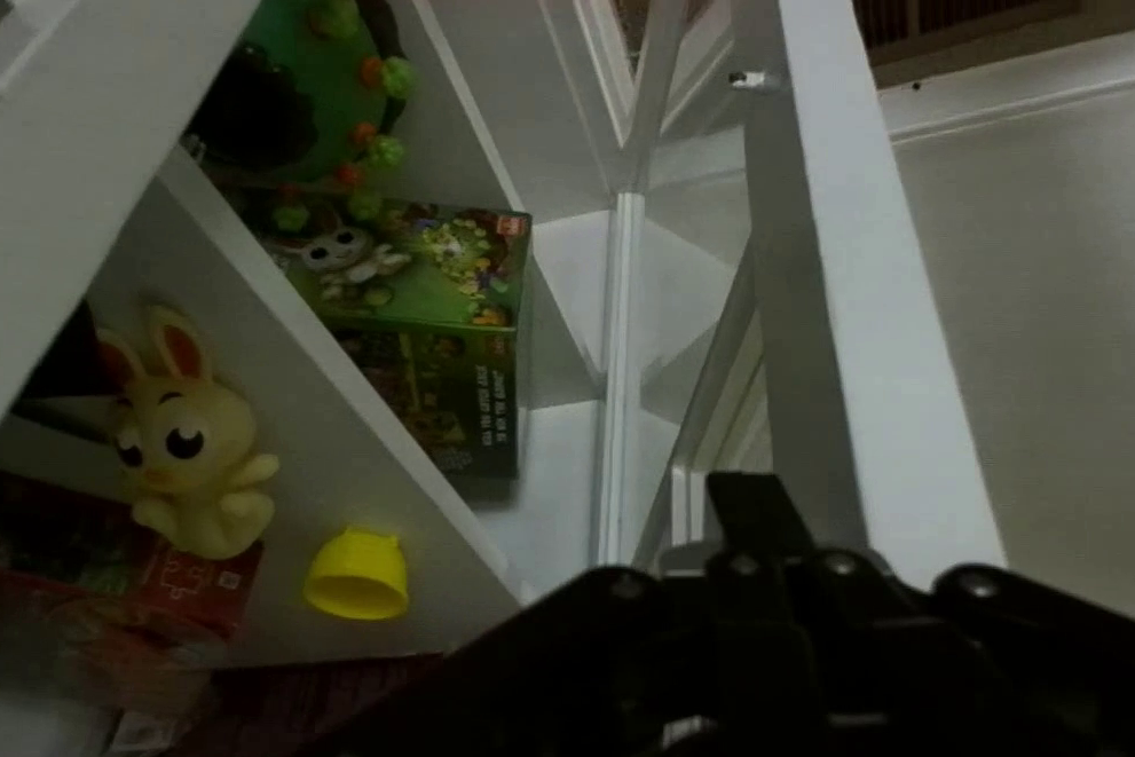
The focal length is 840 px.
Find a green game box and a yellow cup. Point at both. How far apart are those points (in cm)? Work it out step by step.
Green game box: pixel (430, 265), depth ≈ 59.4 cm
Yellow cup: pixel (357, 576), depth ≈ 44.6 cm
Offset across the image ≈ 19.3 cm
Depth offset = 59.4 − 44.6 = 14.8 cm
Straight-line distance = √(offset across the image² + depth offset²) = √(19.3² + 14.8²) = 24.3 cm
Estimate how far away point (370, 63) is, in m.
0.51
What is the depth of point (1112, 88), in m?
0.89
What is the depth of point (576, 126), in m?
0.90
